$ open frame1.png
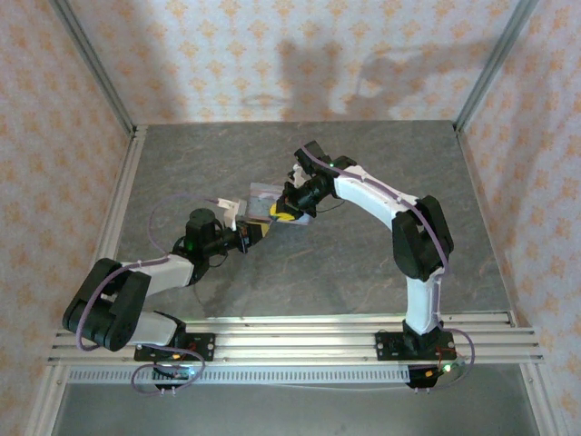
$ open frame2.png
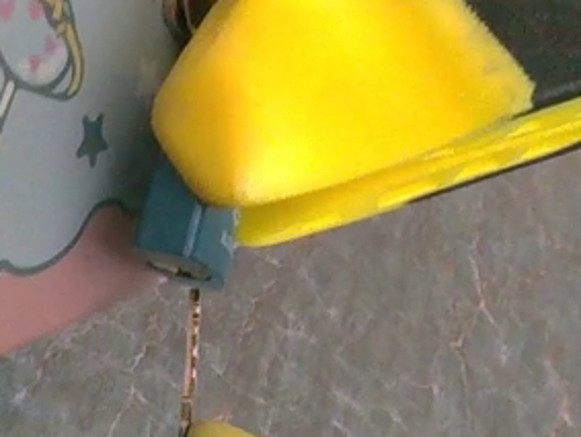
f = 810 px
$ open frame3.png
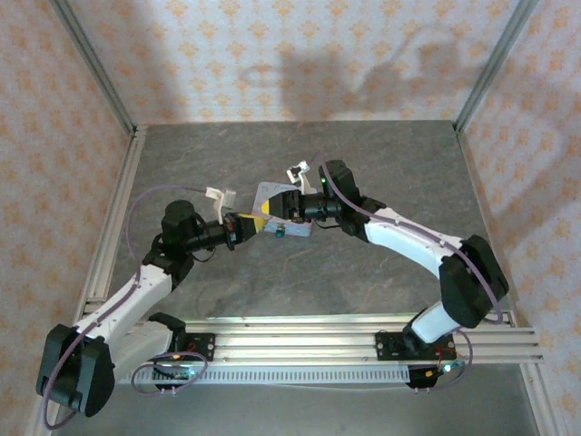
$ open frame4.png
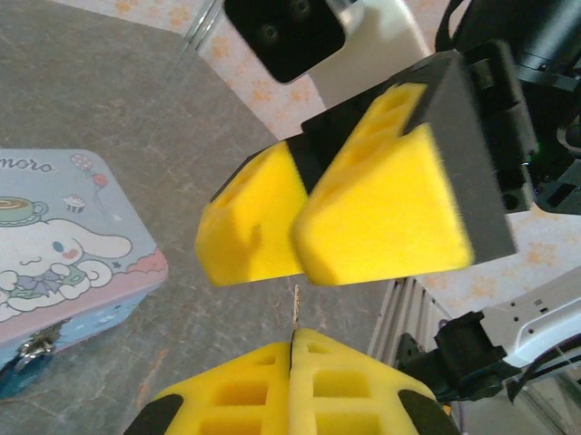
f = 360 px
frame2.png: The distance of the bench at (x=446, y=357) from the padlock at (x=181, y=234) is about 293 millimeters.
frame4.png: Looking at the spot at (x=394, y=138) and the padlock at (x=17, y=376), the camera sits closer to the spot at (x=394, y=138).
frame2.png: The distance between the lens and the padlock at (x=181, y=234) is 95 millimeters.
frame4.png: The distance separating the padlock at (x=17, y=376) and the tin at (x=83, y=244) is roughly 85 millimeters.
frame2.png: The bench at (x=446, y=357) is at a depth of 371 millimeters.
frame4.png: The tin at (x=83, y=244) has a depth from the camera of 235 millimeters.
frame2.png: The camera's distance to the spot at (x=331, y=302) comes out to 329 millimeters.
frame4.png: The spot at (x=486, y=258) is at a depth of 87 millimeters.
